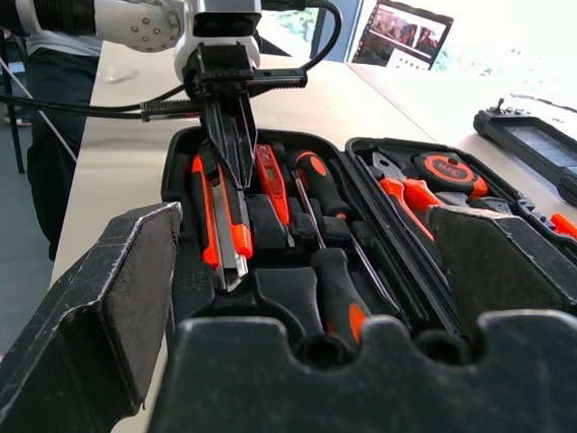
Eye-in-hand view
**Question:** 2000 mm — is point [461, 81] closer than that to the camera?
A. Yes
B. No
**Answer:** A

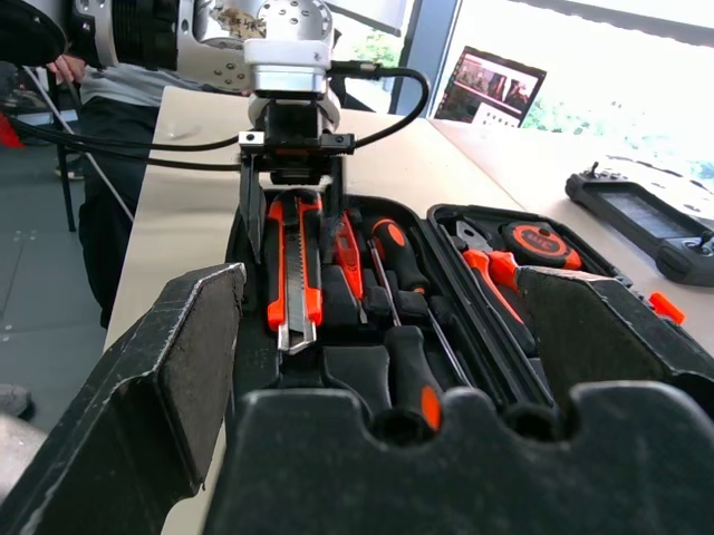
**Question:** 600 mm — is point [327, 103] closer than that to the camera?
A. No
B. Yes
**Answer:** B

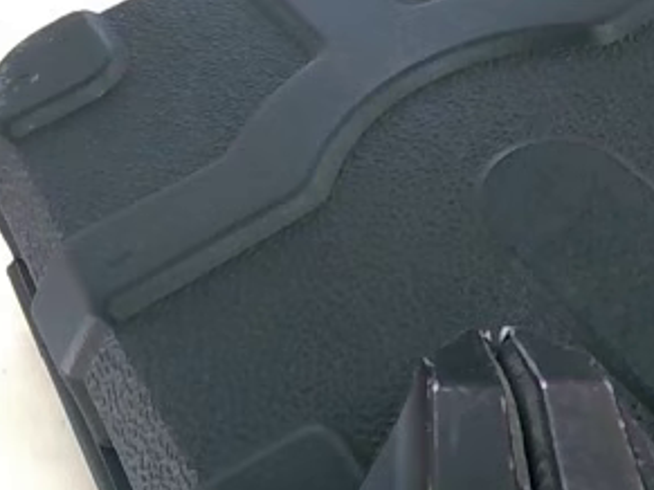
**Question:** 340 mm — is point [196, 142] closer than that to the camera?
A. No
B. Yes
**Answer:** B

